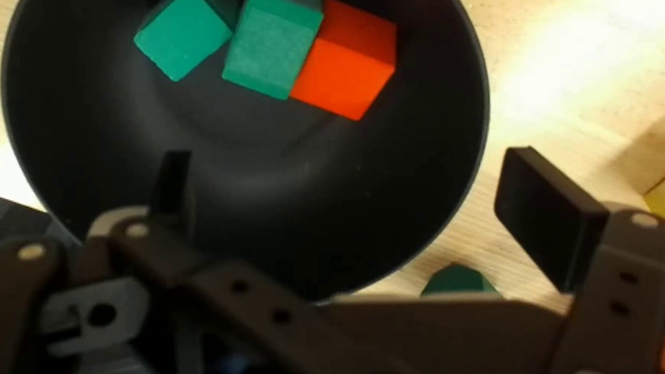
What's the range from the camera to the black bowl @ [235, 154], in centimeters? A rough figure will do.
That's 27 cm.

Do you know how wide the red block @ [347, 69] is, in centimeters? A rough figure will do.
3 cm or so.

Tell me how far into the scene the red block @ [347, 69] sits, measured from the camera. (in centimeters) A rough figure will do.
Close to 21 cm.

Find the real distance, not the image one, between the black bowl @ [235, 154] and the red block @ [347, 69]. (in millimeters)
83 mm or so.

